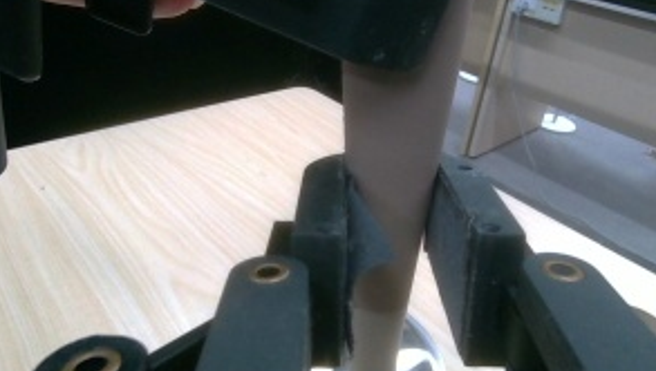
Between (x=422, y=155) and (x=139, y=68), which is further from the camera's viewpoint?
(x=139, y=68)

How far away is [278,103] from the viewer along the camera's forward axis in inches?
26.45

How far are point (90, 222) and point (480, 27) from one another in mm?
1482

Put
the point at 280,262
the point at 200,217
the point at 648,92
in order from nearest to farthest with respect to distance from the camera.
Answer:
the point at 280,262 → the point at 200,217 → the point at 648,92

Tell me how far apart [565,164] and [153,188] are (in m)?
1.889

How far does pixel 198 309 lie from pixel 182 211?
12.2 cm

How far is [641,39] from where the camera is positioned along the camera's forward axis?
51.04 inches

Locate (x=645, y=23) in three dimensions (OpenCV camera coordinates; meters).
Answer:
(0.867, -0.443, 1.271)

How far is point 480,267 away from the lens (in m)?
0.072

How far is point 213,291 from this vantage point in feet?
1.262

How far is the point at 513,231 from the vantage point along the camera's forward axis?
0.232ft

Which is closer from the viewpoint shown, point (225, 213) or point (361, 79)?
point (361, 79)

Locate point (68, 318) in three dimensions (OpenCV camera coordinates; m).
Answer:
(-0.182, 0.093, 0.351)

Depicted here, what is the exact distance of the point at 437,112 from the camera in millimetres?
77

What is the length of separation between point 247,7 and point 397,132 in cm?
3.2

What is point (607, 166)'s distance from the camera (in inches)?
77.88

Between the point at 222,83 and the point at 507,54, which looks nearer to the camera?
the point at 222,83

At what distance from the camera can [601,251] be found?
468mm

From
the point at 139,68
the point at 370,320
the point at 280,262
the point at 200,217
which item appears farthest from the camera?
the point at 139,68

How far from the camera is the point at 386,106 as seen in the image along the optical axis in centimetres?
7.5

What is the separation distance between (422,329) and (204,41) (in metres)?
0.603

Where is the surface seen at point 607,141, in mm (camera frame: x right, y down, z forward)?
(1279, -200, 2165)

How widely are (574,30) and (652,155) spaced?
1.031 metres
